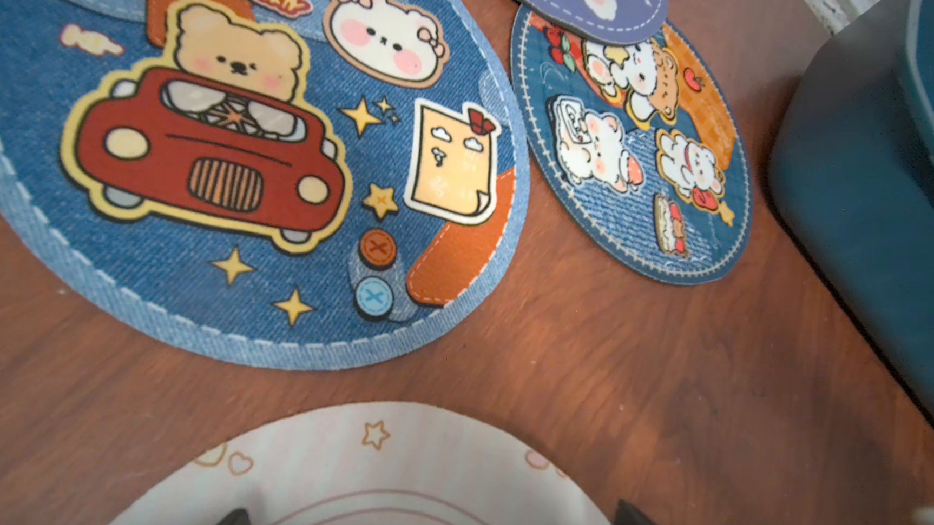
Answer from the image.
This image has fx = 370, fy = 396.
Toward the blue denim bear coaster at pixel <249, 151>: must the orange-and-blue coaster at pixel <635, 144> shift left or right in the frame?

Left.

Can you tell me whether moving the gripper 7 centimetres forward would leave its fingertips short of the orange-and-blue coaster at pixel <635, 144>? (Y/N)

Y.

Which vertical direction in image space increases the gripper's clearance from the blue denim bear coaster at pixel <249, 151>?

Down.

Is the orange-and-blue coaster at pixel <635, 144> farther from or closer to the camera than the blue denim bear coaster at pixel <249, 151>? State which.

Farther.

